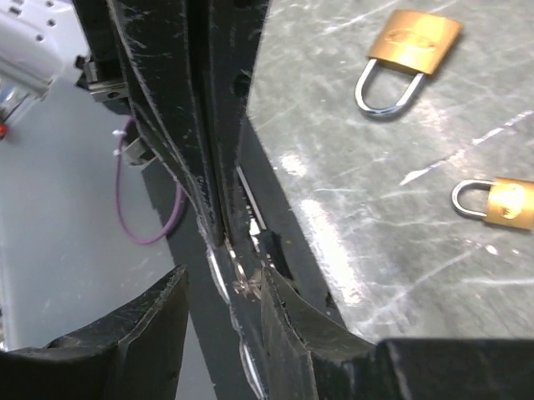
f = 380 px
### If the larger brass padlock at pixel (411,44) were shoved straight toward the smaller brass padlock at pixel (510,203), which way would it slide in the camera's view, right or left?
Right

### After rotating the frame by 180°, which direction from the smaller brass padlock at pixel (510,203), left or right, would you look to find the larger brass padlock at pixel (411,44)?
Right

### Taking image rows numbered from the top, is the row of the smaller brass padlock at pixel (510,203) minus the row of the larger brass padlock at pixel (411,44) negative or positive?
Positive

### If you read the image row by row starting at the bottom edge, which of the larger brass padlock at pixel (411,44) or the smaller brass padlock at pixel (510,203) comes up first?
The smaller brass padlock

